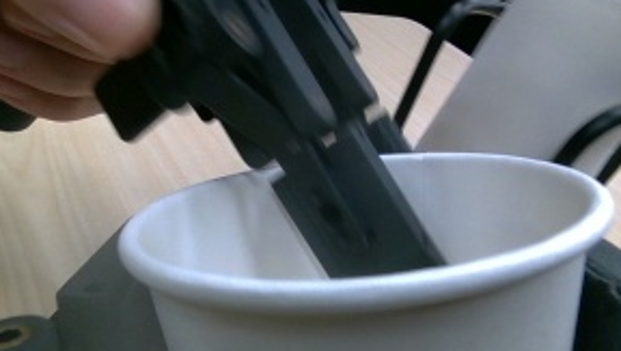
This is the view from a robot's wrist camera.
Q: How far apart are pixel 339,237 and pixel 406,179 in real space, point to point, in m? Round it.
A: 0.02 m
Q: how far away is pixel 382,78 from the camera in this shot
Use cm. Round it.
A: 46 cm
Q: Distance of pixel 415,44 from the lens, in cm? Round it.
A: 58 cm
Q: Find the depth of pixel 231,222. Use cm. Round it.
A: 9 cm
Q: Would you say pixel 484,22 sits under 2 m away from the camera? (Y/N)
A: Y
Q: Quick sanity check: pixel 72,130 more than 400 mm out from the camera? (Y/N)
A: N
